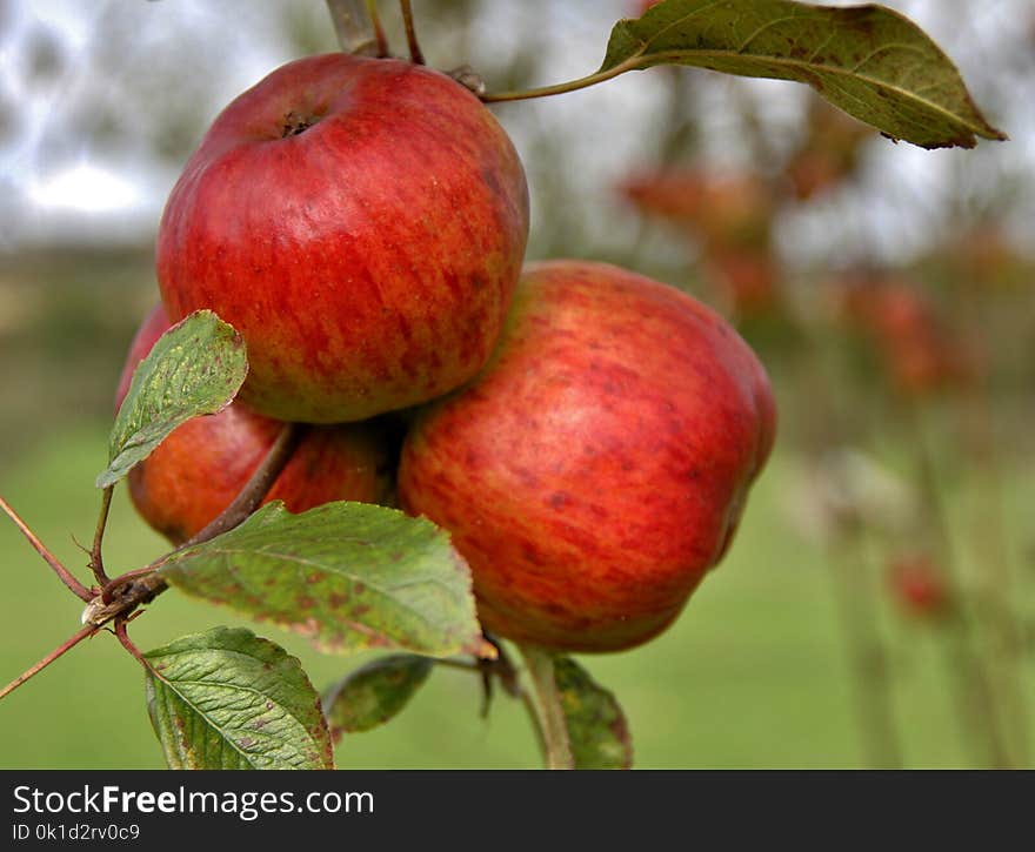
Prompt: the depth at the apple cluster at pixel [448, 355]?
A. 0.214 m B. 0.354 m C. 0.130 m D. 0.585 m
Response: B

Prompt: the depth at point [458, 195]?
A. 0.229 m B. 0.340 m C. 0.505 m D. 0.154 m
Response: B

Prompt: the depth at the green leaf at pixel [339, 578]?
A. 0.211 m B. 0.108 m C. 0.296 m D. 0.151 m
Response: C

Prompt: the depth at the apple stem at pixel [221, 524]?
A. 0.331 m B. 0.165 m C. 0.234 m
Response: A

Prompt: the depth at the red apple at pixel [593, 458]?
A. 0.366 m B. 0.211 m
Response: A

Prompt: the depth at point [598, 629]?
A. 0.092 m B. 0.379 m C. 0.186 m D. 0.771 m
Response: B

